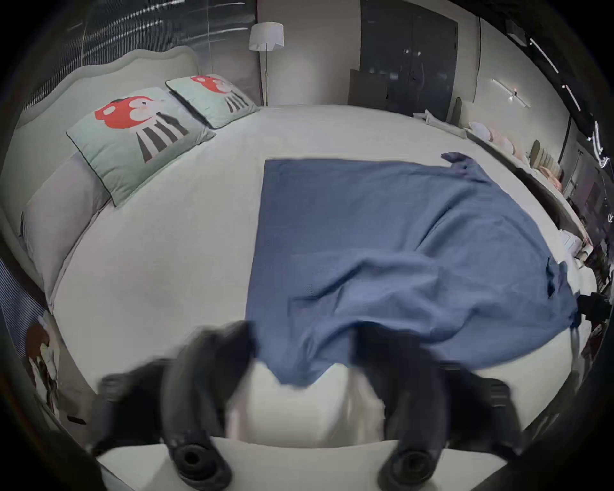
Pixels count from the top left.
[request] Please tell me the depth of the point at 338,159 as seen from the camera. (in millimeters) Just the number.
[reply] 319
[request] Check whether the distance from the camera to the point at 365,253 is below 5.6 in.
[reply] nope
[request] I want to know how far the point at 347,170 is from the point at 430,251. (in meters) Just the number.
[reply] 0.186
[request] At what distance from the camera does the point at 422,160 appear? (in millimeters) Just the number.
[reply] 347
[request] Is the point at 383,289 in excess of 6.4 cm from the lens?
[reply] yep
